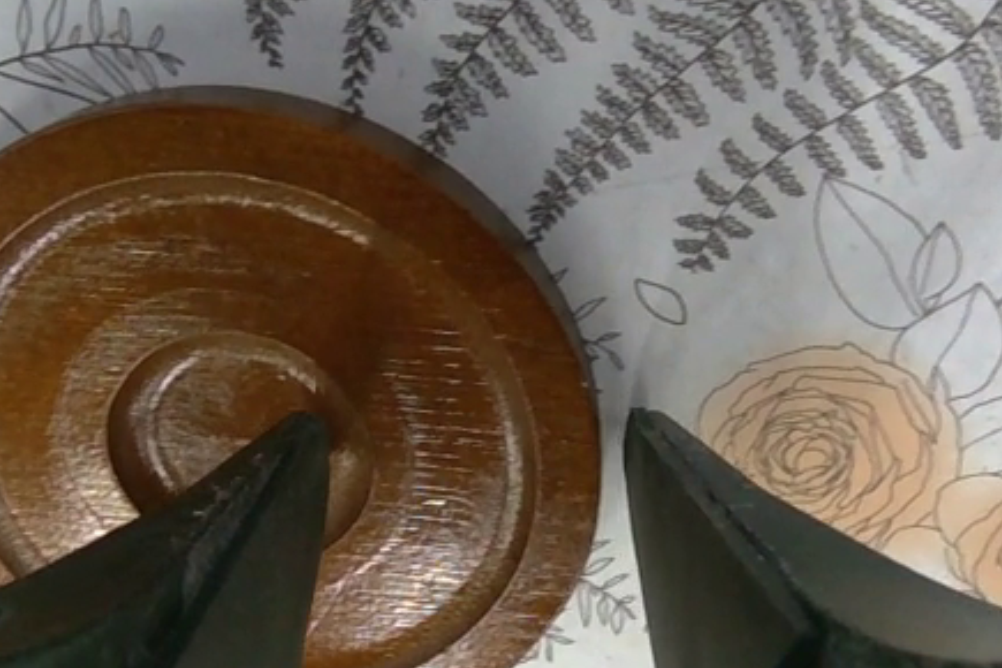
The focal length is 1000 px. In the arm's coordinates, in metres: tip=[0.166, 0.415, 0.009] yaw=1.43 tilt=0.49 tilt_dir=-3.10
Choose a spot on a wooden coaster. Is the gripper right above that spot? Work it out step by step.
Wooden coaster: pixel (210, 266)
Spot straight below the gripper: (476, 435)
Error right in the image ~ -0.036 m
Error up in the image ~ 0.028 m
Image right, in the arm's axes = (cos(yaw), sin(yaw)) = (cos(1.43), sin(1.43)) = (0.140, 0.990)
Image up, in the arm's axes = (-sin(yaw), cos(yaw)) = (-0.990, 0.140)
Move = error right * image right + error up * image up = -0.036 * (0.140, 0.990) + 0.028 * (-0.990, 0.140) = (-0.033, -0.032) m
Goal = tip + move = (0.166, 0.415) + (-0.033, -0.032) = (0.133, 0.383) m
Distance to move = sqrt((-0.033)**2 + (-0.032)**2) = 0.046 m
Lined up (within 0.02 m)? 0.046 >= 0.02, so no
